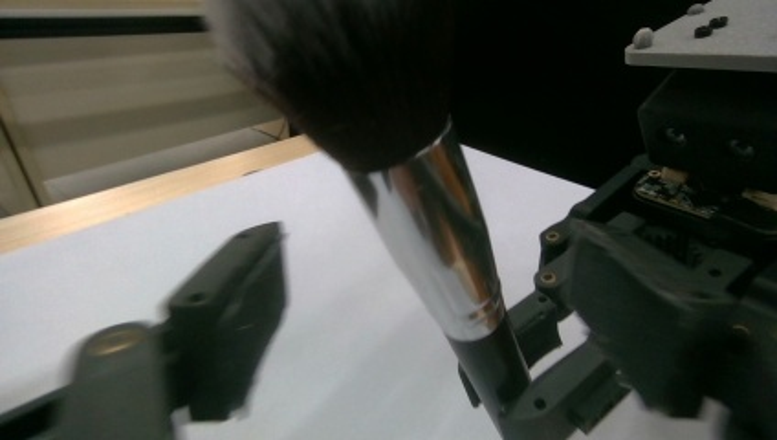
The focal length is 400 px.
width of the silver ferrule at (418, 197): 2 centimetres
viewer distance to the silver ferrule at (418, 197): 7 centimetres
